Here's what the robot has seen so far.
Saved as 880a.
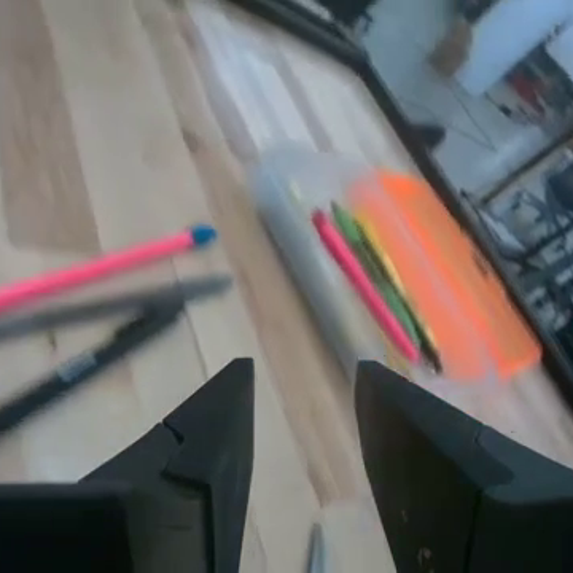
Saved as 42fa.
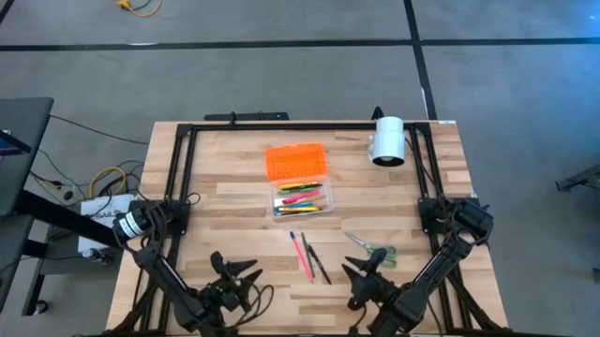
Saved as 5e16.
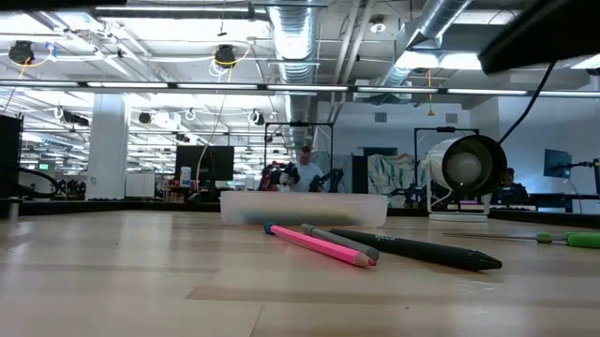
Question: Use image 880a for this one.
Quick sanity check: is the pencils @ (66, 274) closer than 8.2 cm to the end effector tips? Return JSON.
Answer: {"estimate": false}

